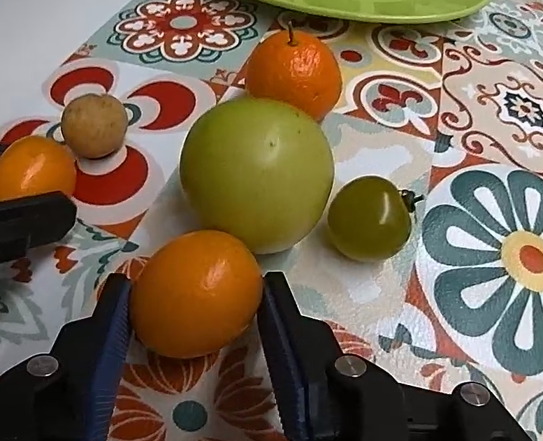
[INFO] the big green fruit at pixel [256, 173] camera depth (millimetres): 118
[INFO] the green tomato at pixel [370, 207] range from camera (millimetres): 133
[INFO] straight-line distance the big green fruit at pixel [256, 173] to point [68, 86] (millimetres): 141
